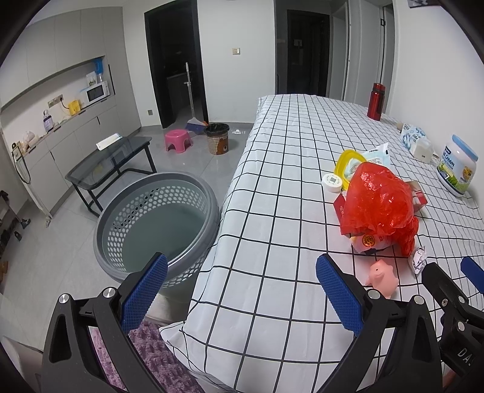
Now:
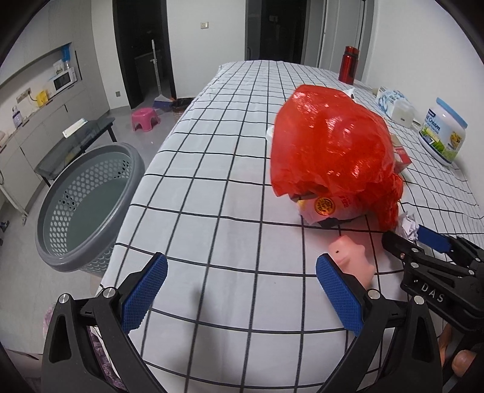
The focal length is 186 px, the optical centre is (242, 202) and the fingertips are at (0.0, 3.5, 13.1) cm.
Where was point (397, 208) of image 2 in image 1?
[414, 240]
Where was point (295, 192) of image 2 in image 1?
[353, 232]
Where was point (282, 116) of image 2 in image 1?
[352, 187]
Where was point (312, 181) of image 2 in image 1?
[366, 227]
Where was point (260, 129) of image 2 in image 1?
[316, 175]
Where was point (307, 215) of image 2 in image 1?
[357, 247]
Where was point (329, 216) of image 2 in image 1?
[371, 247]
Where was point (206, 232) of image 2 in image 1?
[291, 258]
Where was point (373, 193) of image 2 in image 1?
[399, 232]
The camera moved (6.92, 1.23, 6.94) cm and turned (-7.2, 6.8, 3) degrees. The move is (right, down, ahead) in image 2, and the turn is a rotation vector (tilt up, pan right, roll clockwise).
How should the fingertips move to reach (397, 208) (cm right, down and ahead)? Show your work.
Same point in image 1: (414, 240)
Lens distortion: too large to triangulate
Depth by eye ≈ 13.6 cm
Right of the camera ≈ 15.4 cm
Down from the camera ≈ 0.7 cm
Offset = (right, down, depth) - fingertips = (15.4, 0.7, 13.6) - (0.0, 3.5, 13.1) = (15.4, -2.8, 0.5) cm
Between the fingers? no
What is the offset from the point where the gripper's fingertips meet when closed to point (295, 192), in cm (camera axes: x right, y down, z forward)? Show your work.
Same point in image 1: (353, 232)
Lens distortion: too large to triangulate
Depth by eye ≈ 13.5 cm
Right of the camera = (x - centre x) · depth / focal length = (295 - 242) · 13.5 / 186 = 3.8 cm
Down from the camera = (y - centre y) · depth / focal length = (192 - 202) · 13.5 / 186 = -0.7 cm
Offset = (right, down, depth) - fingertips = (3.8, -0.7, 13.5) - (0.0, 3.5, 13.1) = (3.8, -4.2, 0.4) cm
Between the fingers? no
